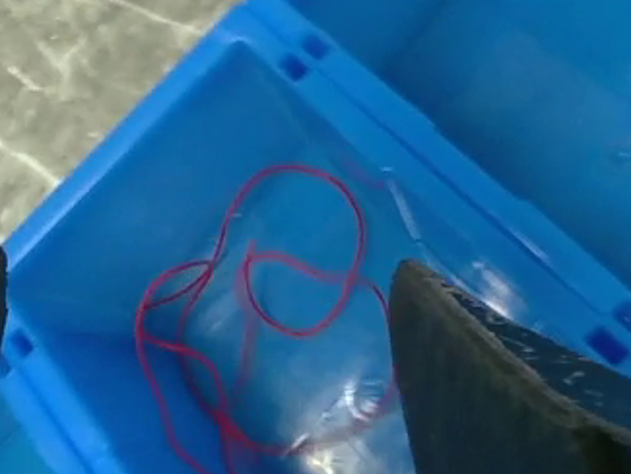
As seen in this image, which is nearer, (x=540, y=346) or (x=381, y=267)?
(x=540, y=346)

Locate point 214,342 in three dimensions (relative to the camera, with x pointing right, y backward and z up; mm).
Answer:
(-49, -367, -50)

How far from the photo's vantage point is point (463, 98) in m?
0.365

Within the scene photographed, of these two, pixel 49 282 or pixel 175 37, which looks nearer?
pixel 49 282

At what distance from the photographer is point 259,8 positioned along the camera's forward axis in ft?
0.904

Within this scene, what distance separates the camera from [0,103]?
43.1 centimetres

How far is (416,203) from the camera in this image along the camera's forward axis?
10.25 inches

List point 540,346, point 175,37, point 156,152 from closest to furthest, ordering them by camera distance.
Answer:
1. point 540,346
2. point 156,152
3. point 175,37

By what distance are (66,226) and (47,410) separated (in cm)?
6.8

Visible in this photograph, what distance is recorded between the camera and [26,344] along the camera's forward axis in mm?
277

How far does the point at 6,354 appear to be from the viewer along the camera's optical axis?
0.893ft

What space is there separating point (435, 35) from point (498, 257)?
169 mm

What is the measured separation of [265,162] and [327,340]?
0.088m

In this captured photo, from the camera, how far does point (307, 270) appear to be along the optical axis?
1.197 ft

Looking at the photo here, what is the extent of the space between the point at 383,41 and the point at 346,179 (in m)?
0.067

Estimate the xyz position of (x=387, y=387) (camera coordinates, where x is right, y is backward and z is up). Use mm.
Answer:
(30, -346, -66)

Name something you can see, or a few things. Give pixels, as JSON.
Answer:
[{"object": "single red cable", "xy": [259, 304]}]

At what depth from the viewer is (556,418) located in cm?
8.0
